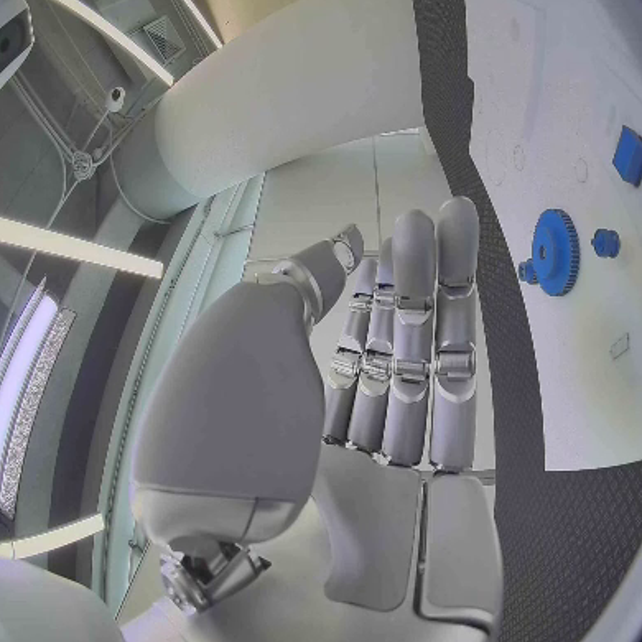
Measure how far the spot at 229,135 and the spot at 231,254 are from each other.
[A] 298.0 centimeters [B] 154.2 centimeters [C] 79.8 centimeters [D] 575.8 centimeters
C
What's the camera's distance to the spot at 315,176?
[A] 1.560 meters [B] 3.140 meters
A
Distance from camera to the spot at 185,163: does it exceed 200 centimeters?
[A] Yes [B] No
B
